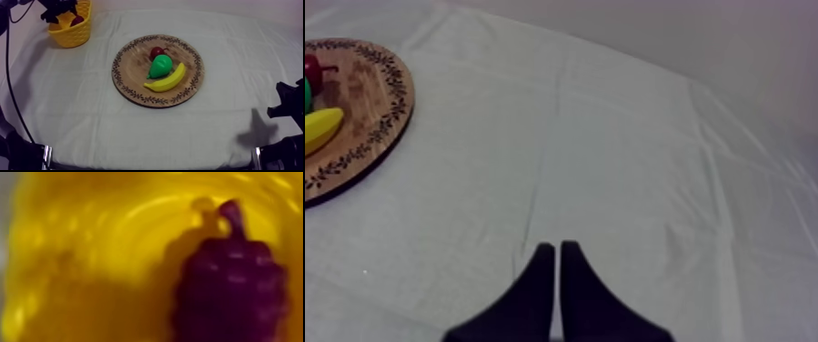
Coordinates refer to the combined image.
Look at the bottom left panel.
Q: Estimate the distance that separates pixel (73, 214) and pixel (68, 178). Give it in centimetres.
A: 2.5cm
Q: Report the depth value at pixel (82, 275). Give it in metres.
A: 0.207m
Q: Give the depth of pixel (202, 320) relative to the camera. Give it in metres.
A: 0.210m
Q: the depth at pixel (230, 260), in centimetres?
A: 21.2cm
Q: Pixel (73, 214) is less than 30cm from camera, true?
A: yes
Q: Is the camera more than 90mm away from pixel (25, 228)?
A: yes
